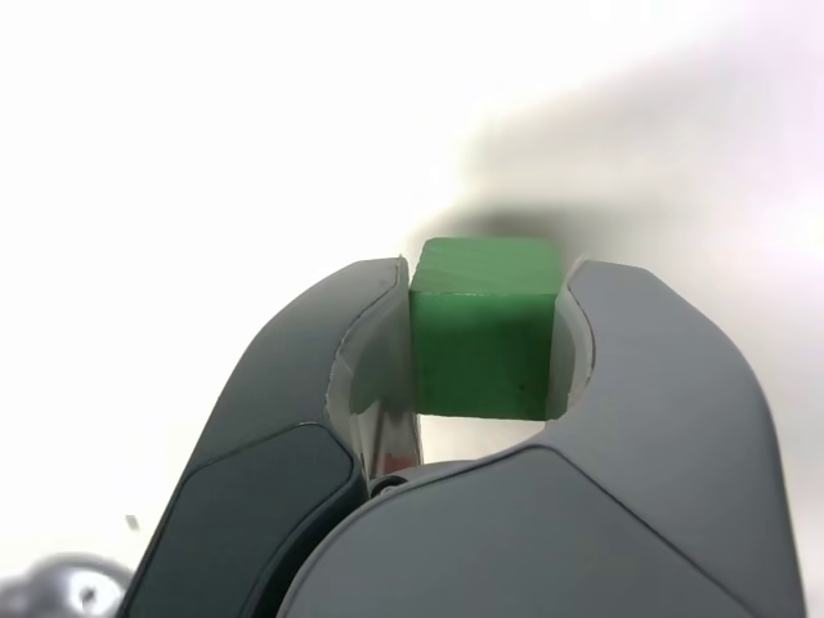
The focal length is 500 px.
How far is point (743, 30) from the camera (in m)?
0.192
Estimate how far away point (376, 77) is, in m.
0.207
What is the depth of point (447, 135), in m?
0.215
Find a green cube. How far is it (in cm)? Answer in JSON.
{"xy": [482, 292], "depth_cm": 11.5}
